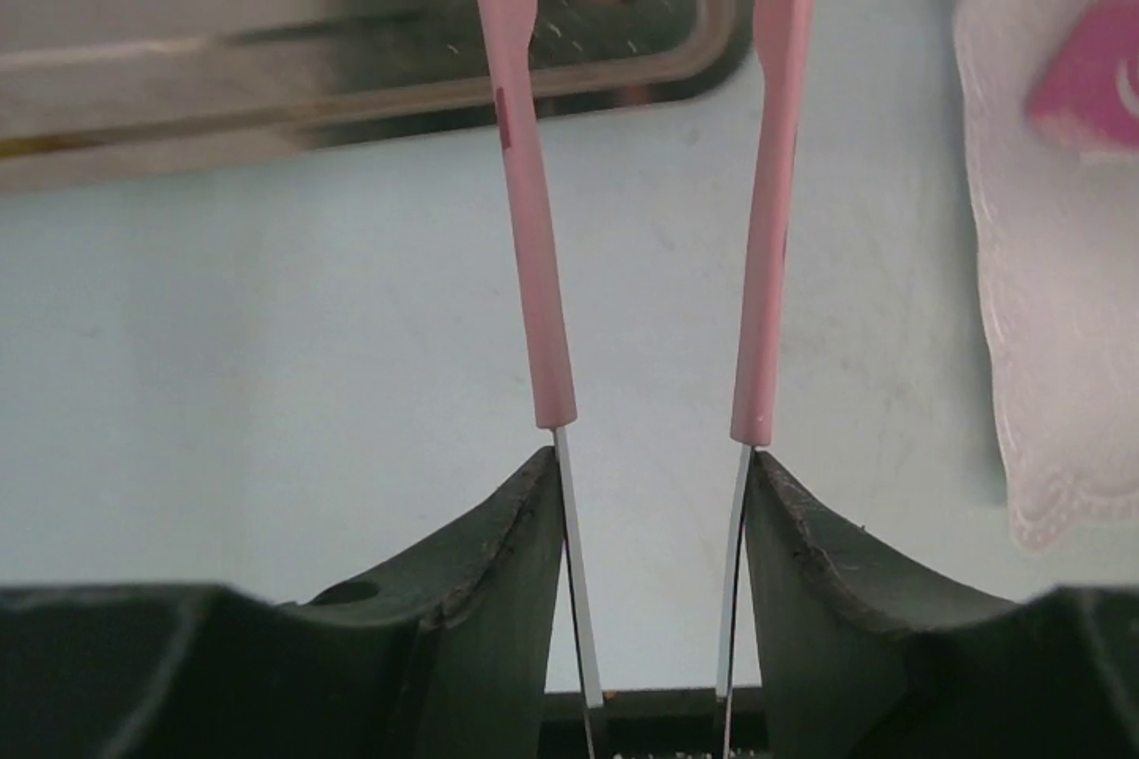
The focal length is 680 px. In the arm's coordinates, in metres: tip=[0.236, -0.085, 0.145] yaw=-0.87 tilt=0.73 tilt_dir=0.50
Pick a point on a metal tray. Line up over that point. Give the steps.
Metal tray: pixel (144, 86)
Where the gripper would land: (602, 368)
Gap right in the picture ≈ -0.158 m
Gap up in the picture ≈ 0.104 m
Picture right, in the arm's axes = (cos(yaw), sin(yaw)) = (cos(-0.87), sin(-0.87)) = (0.645, -0.764)
Picture up, in the arm's axes = (-sin(yaw), cos(yaw)) = (0.764, 0.645)
Move = gap right × picture right + gap up × picture up = -0.158 × (0.645, -0.764) + 0.104 × (0.764, 0.645) = (-0.022, 0.188) m
New position = tip + move = (0.236, -0.085) + (-0.022, 0.188) = (0.214, 0.103) m
Length of the move = √((-0.022)² + 0.188²) = 0.189 m
Already lined up (within 0.02 m)? 0.189 ≥ 0.02, so no
